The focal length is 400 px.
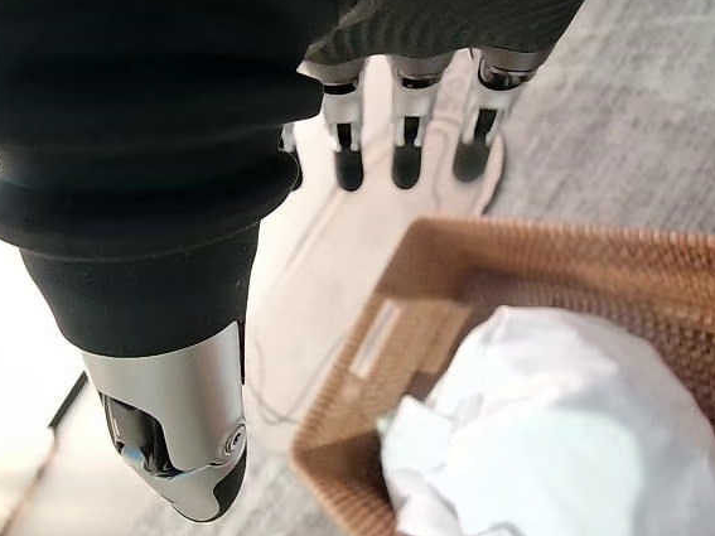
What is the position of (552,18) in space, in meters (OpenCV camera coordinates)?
(0.045, -0.058, 0.095)

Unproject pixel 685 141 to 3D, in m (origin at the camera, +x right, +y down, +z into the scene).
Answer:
(0.396, -0.152, 0.492)

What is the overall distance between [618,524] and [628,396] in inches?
2.91

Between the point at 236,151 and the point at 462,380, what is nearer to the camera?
the point at 236,151

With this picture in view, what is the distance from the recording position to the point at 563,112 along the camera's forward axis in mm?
633

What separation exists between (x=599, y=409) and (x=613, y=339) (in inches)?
2.05

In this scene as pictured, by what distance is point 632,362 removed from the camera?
26.3 centimetres

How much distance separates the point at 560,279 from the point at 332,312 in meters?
0.488

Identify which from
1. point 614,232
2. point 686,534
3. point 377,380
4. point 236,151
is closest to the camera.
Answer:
point 236,151

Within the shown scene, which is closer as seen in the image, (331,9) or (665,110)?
(331,9)

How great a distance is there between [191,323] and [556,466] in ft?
0.880

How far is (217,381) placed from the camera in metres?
0.072

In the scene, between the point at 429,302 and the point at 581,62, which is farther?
the point at 581,62

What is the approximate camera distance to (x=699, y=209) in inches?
17.76

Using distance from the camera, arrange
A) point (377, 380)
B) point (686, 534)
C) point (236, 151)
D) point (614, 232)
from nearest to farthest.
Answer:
point (236, 151) < point (686, 534) < point (614, 232) < point (377, 380)

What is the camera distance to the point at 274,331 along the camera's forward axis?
3.007 feet

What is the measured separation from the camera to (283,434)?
2.444 ft

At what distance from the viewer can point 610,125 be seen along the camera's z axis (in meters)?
0.568

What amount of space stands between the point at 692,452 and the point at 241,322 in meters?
0.285

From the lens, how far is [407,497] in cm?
30.4

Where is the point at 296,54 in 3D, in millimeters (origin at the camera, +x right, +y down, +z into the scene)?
(-9, -32, 62)

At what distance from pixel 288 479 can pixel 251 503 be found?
0.352ft

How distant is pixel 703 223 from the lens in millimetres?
443
